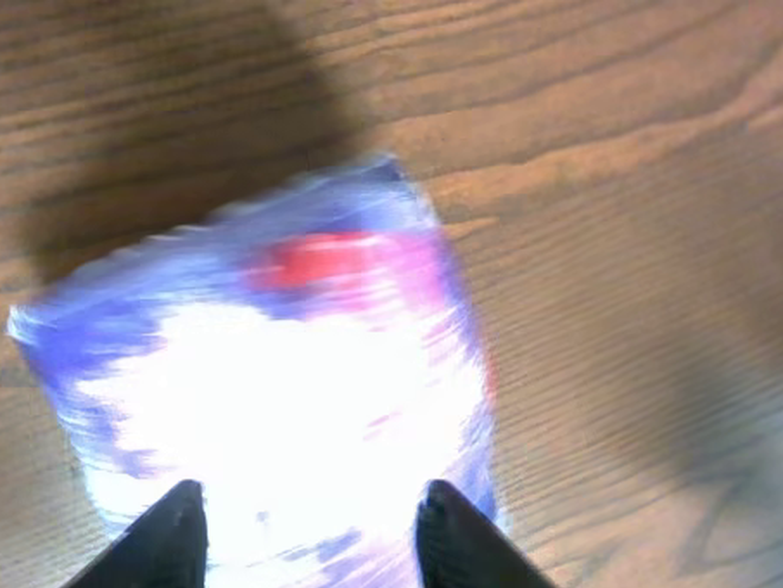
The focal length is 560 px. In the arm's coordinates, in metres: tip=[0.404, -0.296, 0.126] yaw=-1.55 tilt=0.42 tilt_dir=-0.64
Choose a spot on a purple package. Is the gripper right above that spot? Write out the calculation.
Purple package: at (254, 353)
Going straight down, the gripper lands at: (248, 408)
Offset right in the picture: about 0.002 m
Offset up in the picture: about 0.015 m
Picture right, in the arm's axes = (cos(yaw), sin(yaw)) = (cos(-1.55), sin(-1.55)) = (0.021, -1.000)
Picture up, in the arm's axes = (-sin(yaw), cos(yaw)) = (1.000, 0.021)
Move = offset right * picture right + offset up * picture up = 0.002 * (0.021, -1.000) + 0.015 * (1.000, 0.021) = (0.015, -0.002) m
New position = tip + move = (0.404, -0.296) + (0.015, -0.002) = (0.419, -0.298) m
Distance to move = sqrt(0.015^2 + (-0.002)^2) = 0.015 m
Lined up (within 0.02 m)? 0.015 < 0.02, so yes
